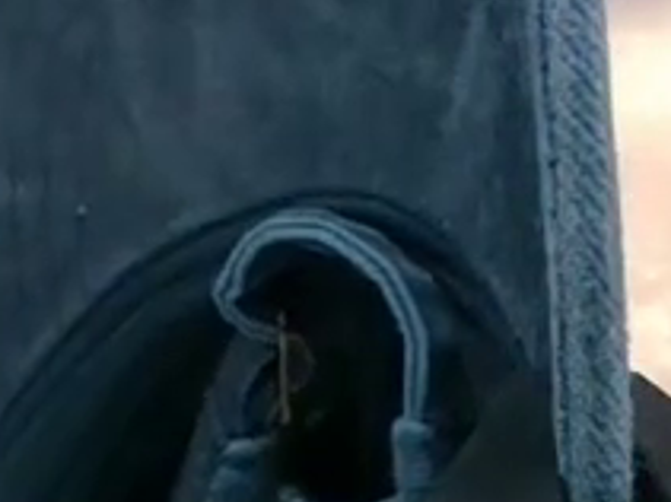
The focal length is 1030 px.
**Camera-wise, the spot at pixel (440, 93) or the spot at pixel (135, 370), which is closer?
[A] the spot at pixel (135, 370) [B] the spot at pixel (440, 93)**
[B] the spot at pixel (440, 93)

**The spot at pixel (252, 414) — depth?
[A] 22.7 inches [B] 12.9 inches [C] 4.1 inches [D] 7.3 inches**
[D] 7.3 inches

**The spot at pixel (389, 81) closer than 10 inches to the lens?
[A] Yes [B] No**
[A] Yes

**Quick one: depth of the spot at pixel (147, 30)?
[A] 13.2 inches [B] 4.4 inches [C] 7.6 inches**
[C] 7.6 inches

**Does the gap between the lens and the spot at pixel (325, 284) exceed 3 inches?
[A] No [B] Yes**
[B] Yes

**Find the distance between the spot at pixel (192, 4) and the camera.
[A] 14.2 inches [B] 7.5 inches**
[B] 7.5 inches

